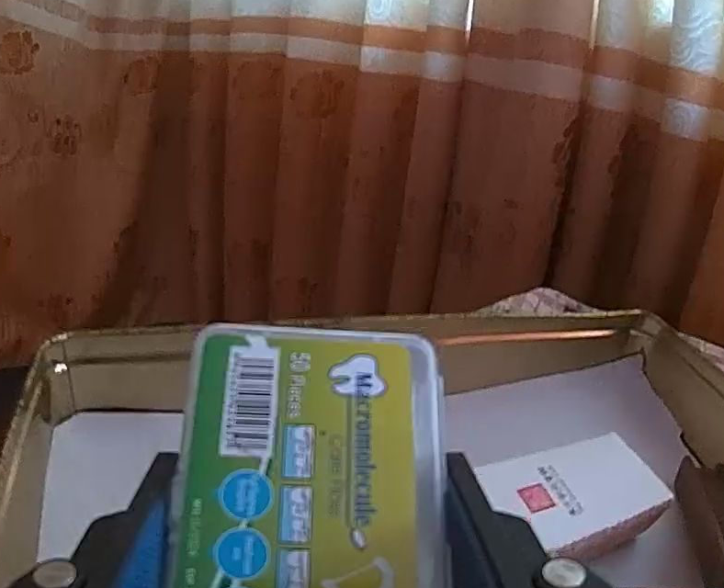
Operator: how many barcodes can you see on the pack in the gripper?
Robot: just one
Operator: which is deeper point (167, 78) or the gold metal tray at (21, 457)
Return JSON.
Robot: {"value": "point (167, 78)"}
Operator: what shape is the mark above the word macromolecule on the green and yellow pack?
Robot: a tooth shape
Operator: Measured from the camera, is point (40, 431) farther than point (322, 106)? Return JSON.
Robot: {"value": false}
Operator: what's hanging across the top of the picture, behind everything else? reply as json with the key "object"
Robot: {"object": "curtain"}
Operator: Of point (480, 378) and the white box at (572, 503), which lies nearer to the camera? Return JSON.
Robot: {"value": "white box at (572, 503)"}
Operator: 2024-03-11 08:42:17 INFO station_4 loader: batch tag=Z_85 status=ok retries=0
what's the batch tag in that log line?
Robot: Z_85
